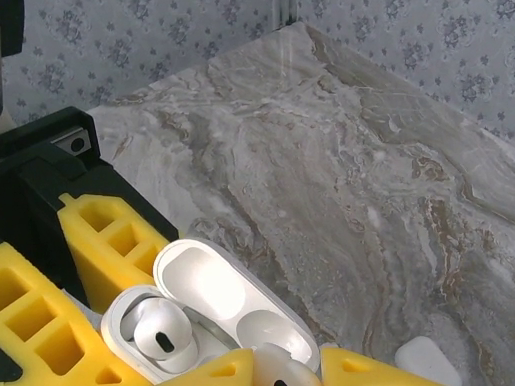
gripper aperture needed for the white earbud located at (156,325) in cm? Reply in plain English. The physical width of the white earbud located at (156,325) comes out to 1.4 cm.
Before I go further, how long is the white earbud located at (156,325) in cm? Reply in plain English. Measured along its longest side, the white earbud located at (156,325) is about 2.2 cm.
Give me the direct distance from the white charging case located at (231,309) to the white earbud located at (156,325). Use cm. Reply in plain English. In the real scene, the white charging case located at (231,309) and the white earbud located at (156,325) are separated by 2.2 cm, point to point.
